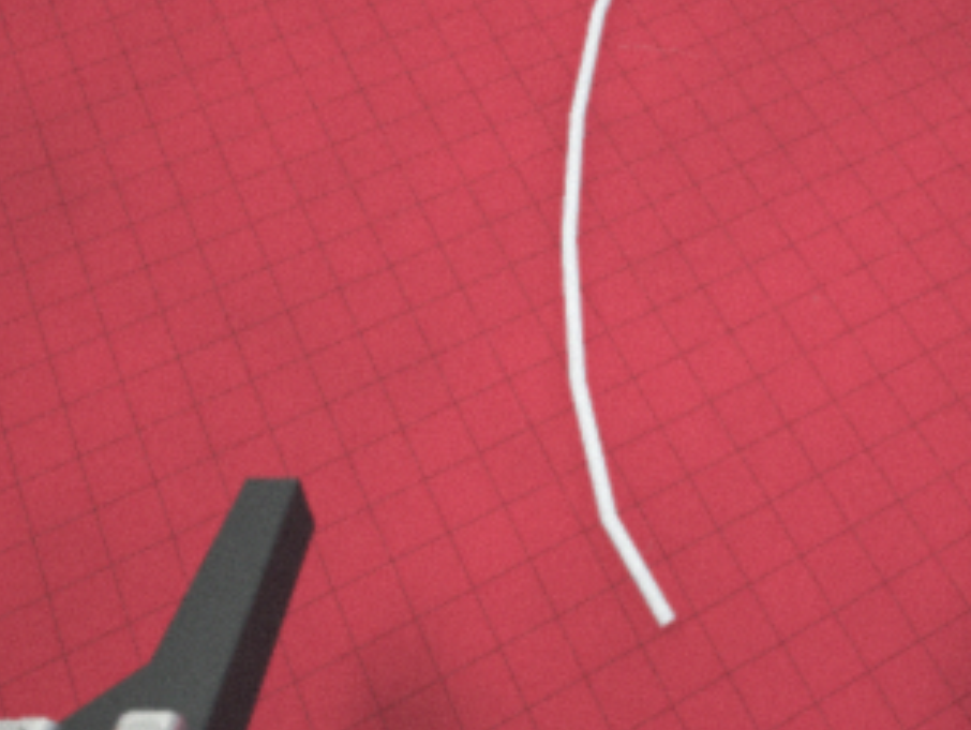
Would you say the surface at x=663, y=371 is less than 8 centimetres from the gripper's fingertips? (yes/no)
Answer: yes
